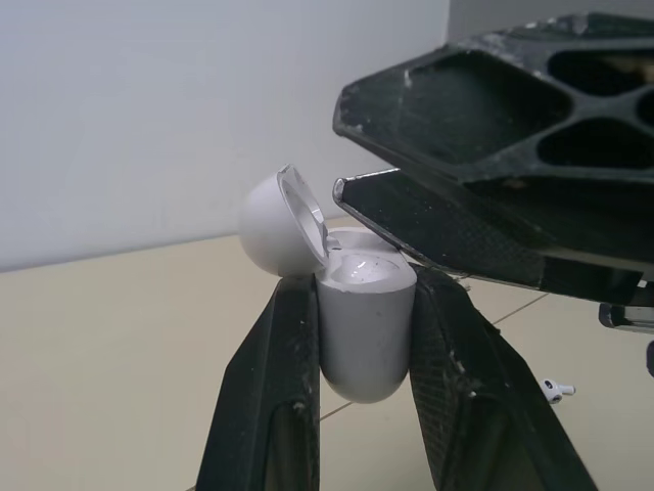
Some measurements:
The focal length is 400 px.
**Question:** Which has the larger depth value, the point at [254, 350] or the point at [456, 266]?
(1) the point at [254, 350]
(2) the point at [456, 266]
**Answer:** (2)

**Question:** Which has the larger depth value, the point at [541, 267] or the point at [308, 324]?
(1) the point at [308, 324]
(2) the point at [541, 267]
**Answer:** (2)

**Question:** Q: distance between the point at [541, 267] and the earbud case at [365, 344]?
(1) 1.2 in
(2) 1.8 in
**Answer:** (2)

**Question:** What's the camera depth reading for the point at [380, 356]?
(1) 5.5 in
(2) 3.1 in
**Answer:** (2)

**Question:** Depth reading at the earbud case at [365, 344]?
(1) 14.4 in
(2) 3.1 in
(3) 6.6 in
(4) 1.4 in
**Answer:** (2)

